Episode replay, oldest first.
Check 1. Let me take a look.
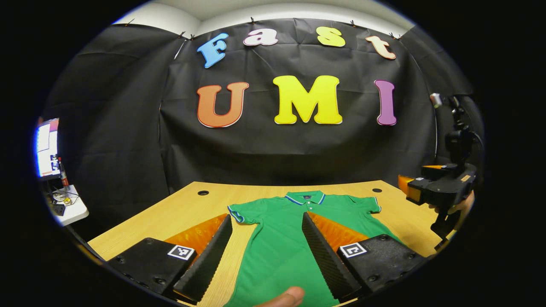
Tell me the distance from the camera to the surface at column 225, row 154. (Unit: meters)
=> About 0.692 m.
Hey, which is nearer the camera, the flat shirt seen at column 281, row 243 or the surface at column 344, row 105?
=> The flat shirt seen at column 281, row 243 sits closer.
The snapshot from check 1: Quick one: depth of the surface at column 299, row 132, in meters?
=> That's 0.649 m.
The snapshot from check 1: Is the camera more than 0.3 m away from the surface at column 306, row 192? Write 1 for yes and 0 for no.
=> 1
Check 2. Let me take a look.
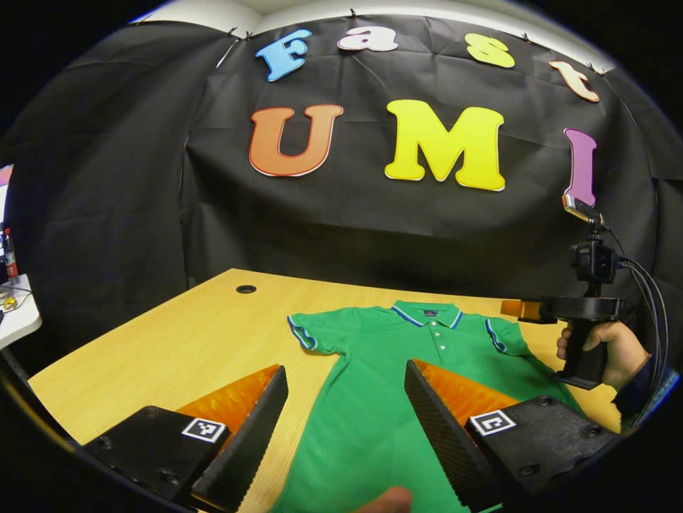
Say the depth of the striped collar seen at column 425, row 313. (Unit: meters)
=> It's roughly 0.451 m from the lens.
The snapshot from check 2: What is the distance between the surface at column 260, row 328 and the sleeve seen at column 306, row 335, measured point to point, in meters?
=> approx 0.092 m
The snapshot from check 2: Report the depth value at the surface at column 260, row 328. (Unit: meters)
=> 0.375 m, roughly.
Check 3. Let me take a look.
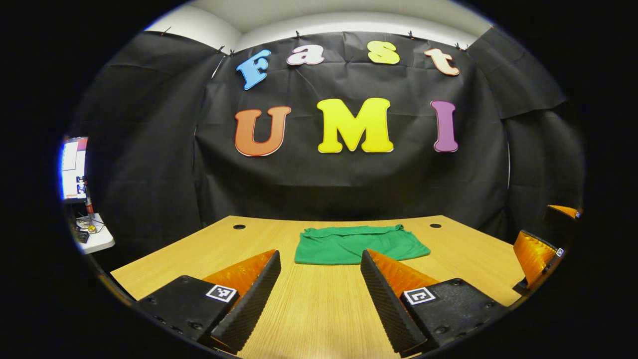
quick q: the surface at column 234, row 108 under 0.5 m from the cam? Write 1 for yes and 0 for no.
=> 0
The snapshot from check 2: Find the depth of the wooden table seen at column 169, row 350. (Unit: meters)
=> 0.258 m or so.
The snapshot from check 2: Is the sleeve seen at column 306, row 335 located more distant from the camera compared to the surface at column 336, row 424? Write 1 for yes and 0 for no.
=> 1
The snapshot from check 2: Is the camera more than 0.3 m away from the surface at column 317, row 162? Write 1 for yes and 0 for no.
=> 1
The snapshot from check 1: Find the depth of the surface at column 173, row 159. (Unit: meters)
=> Close to 0.719 m.
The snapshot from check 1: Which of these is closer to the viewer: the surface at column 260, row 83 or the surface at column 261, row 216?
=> The surface at column 261, row 216 is closer.
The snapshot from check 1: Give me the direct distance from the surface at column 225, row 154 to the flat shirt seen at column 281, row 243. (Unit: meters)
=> 0.562 m or so.
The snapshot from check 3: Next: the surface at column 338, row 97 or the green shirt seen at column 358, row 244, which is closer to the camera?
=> The green shirt seen at column 358, row 244 is in front.
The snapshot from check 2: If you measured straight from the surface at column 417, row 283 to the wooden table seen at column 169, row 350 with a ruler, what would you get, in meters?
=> I'd say 0.636 m.
